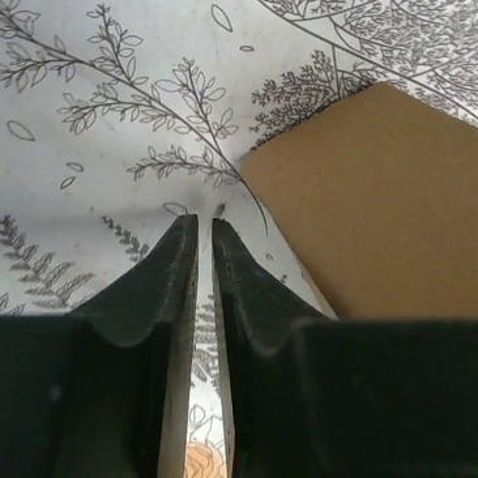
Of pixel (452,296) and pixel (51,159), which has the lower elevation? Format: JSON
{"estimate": "pixel (51,159)"}

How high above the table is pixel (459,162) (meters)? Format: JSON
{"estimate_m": 0.051}

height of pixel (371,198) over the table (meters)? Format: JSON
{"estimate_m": 0.046}

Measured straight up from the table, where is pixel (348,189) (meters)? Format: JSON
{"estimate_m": 0.039}

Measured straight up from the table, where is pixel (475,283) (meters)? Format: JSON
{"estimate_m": 0.079}

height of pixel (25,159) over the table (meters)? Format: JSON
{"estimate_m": 0.000}

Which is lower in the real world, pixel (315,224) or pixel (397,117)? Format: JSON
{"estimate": "pixel (397,117)"}

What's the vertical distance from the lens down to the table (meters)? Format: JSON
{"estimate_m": 0.138}

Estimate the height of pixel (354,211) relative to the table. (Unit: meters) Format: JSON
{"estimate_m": 0.047}

